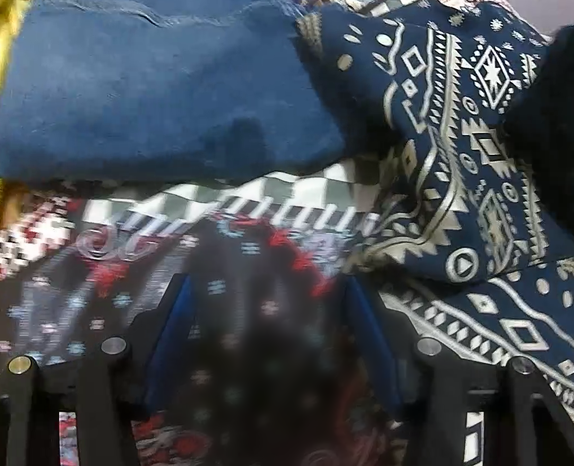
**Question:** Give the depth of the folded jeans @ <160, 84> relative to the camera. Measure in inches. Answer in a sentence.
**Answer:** The camera is separated from the folded jeans @ <160, 84> by 6.4 in.

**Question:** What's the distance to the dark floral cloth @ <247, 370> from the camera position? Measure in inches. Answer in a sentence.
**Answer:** The estimated depth of the dark floral cloth @ <247, 370> from the camera is 4.5 in.

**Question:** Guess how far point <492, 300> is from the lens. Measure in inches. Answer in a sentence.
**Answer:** The distance between the lens and point <492, 300> is 4.6 in.

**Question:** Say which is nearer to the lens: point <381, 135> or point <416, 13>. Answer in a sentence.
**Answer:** Of point <381, 135> and point <416, 13>, the camera is closer to point <381, 135>.

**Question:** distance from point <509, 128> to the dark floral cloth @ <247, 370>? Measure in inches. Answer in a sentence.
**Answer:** The distance separating point <509, 128> and the dark floral cloth @ <247, 370> is roughly 7.0 in.

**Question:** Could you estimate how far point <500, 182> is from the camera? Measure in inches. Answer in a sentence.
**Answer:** Along the camera's viewing axis, point <500, 182> is 5.5 in out.

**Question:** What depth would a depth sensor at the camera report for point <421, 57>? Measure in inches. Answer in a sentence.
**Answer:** From where the picture was taken, point <421, 57> is about 6.0 in away.

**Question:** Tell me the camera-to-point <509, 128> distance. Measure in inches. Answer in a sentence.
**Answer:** Along the camera's viewing axis, point <509, 128> is 5.9 in out.

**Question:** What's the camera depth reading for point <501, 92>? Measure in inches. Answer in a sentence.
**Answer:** The range from the camera to point <501, 92> is 6.1 in.

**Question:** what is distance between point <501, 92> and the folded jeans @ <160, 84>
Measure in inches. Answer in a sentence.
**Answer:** From point <501, 92> to the folded jeans @ <160, 84> it is 7.8 in.

